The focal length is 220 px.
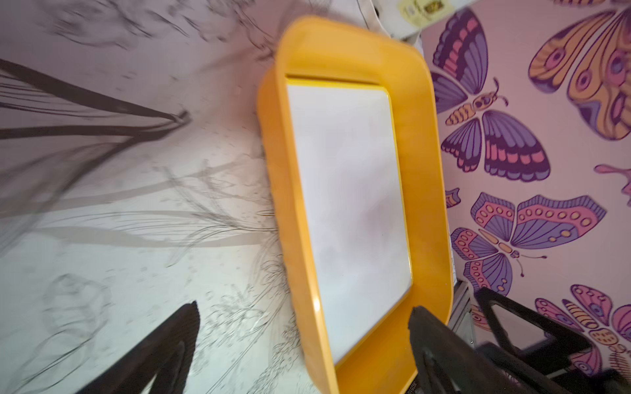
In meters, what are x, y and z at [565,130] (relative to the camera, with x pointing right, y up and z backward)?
(0.423, 0.095, -0.358)

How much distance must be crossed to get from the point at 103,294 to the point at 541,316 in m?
0.361

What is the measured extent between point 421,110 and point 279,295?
0.291 m

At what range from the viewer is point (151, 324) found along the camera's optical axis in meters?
0.166

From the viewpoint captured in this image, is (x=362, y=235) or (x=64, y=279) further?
(x=362, y=235)

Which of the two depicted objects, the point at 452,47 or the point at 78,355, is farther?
the point at 452,47

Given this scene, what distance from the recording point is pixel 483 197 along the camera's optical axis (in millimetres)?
471

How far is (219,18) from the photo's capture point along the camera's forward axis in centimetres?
19.6

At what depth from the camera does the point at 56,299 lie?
0.136m

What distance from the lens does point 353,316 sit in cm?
29.0

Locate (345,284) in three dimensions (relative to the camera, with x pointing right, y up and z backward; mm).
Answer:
(52, -109, -282)

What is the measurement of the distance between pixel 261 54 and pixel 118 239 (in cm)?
19.4

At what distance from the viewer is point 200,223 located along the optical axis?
0.186 meters

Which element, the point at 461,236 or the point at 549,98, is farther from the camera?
the point at 461,236

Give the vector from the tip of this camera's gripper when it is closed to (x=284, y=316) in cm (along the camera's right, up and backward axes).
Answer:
(-2.2, -7.3, -14.1)

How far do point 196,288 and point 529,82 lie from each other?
0.568 m

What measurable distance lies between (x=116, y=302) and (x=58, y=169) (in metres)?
0.089

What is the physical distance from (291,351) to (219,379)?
0.077 m

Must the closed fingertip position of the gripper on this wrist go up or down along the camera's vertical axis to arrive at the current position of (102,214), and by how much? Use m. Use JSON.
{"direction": "up", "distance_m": 0.036}

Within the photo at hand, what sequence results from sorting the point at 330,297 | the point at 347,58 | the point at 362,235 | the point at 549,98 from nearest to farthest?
the point at 347,58, the point at 330,297, the point at 362,235, the point at 549,98

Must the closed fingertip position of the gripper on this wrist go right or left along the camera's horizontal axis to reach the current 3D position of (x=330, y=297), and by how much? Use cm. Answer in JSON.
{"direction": "right", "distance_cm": 3.1}

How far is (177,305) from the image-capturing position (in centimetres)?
17.6

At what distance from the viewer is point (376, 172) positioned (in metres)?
0.318

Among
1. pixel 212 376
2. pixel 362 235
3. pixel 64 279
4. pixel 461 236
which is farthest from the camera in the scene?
pixel 461 236

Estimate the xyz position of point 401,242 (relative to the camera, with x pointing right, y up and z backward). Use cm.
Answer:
(15.7, -7.6, -36.0)

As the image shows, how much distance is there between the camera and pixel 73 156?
5.54 inches

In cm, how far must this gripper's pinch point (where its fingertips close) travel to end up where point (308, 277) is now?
7.1
